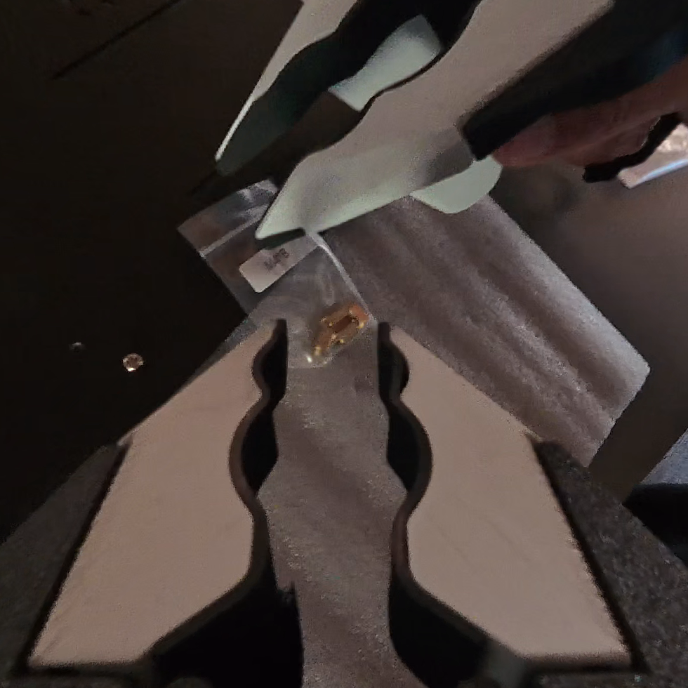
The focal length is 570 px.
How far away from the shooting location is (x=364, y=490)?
17.6 centimetres

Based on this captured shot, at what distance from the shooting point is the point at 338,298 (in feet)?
0.645

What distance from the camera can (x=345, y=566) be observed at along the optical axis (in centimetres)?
16.5

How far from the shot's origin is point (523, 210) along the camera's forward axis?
0.809ft

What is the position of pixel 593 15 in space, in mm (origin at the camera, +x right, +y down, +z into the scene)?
(54, -71, 130)

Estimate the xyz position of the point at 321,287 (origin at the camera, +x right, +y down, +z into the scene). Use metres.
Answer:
(-0.008, -0.018, 0.196)

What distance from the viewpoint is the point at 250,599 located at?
0.222 ft

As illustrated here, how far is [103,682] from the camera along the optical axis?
0.190 feet

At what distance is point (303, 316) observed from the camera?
0.622 ft

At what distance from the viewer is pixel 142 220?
0.176 metres

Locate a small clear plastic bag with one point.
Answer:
[286,252]
